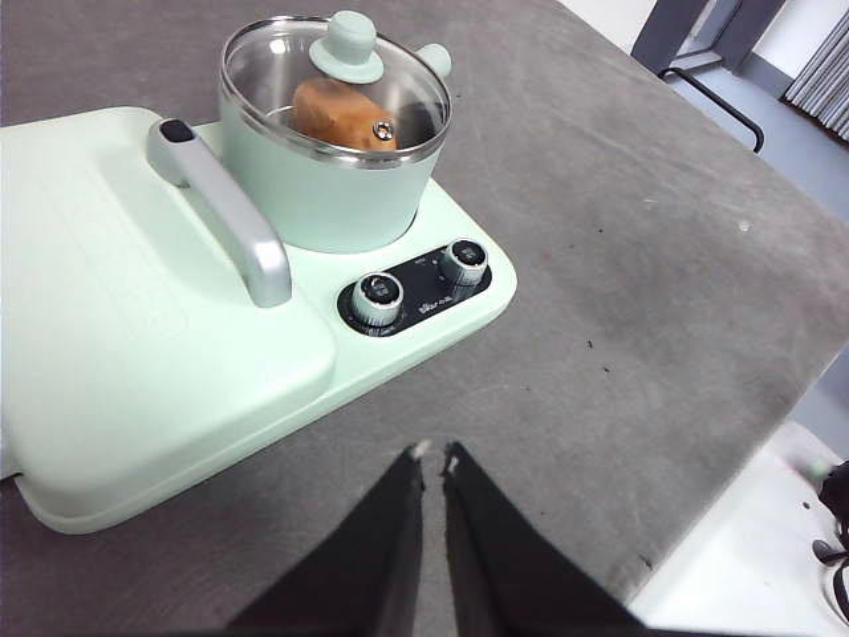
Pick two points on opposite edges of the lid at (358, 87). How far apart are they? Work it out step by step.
Actual size ≈ 15.6 cm
Opposite edges: (222, 71), (448, 99)
Size in the image = sqrt((448 - 222)^2 + (99 - 71)^2) = 228 px
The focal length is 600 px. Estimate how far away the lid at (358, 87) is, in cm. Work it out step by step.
Depth = focal length * actual size / size in the image = 600 * 15.6 / 228 = 41.1 cm
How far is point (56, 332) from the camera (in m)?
0.31
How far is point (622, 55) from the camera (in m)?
0.94
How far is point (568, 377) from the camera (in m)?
0.50
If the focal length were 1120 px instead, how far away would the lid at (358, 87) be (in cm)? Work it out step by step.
Depth = focal length * actual size / size in the image = 1120 * 15.6 / 228 = 76.6 cm
